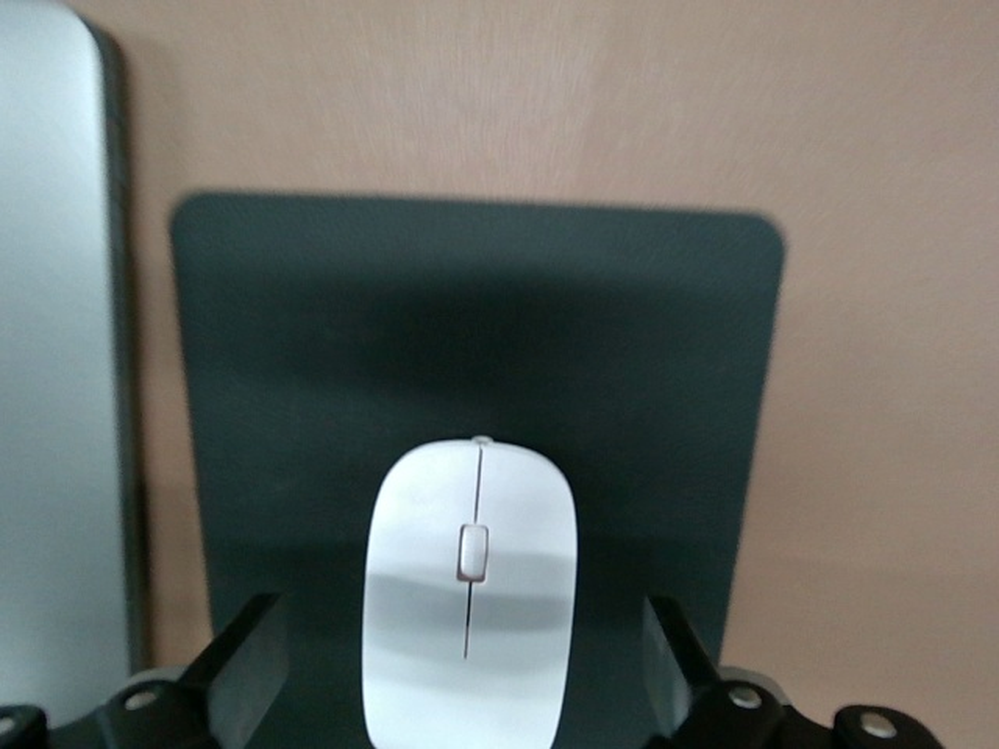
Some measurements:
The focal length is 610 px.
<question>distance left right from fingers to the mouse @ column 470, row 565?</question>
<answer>The sideways correction needed to align the end effector with the mouse @ column 470, row 565 is 0.1 cm to the right.</answer>
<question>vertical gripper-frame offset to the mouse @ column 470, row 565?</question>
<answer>In the eye-in-hand camera, the up/down gap between the gripper's aim and the mouse @ column 470, row 565 is 1.2 cm up.</answer>
